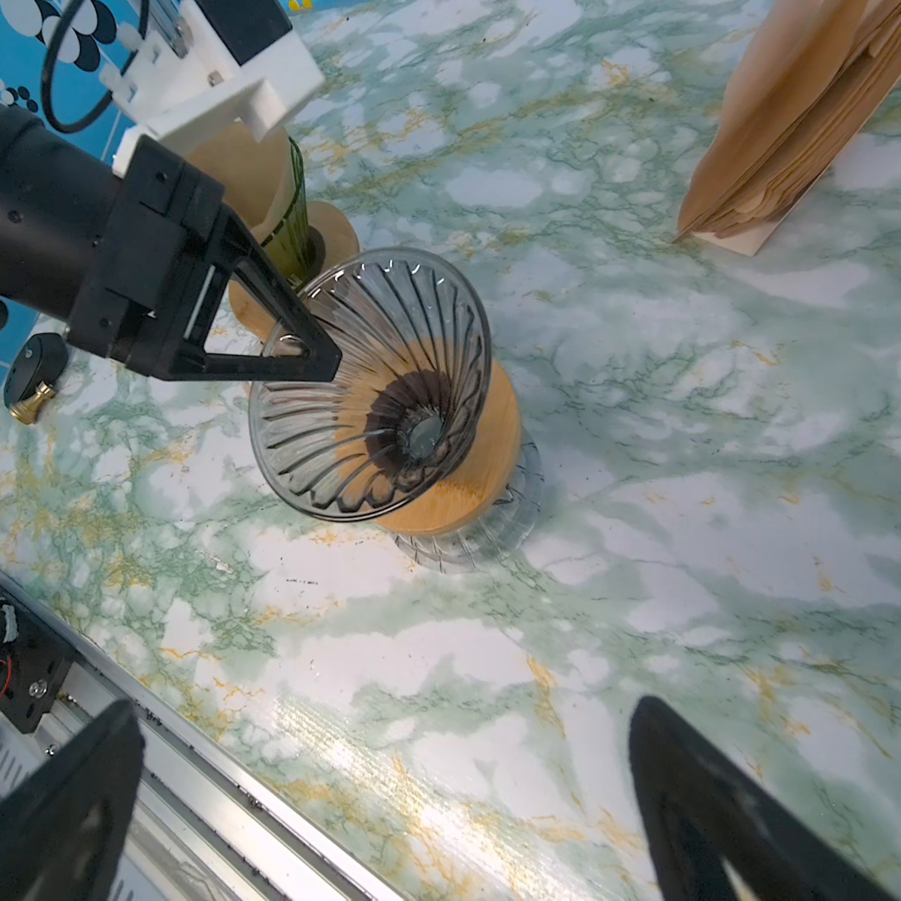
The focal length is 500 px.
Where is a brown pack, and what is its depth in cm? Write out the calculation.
Position in the image: (791, 117)
Opposite edges: (740, 62), (849, 141)
Size in pixels = √((849 − 740)² + (141 − 62)²) = 135 px
Actual size ≈ 6.9 cm
Distance = focal length × actual size ÷ size in pixels = 500 × 6.9 ÷ 135 = 25.6 cm
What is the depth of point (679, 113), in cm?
37.8
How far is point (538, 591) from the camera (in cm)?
30.9
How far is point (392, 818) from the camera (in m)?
0.300
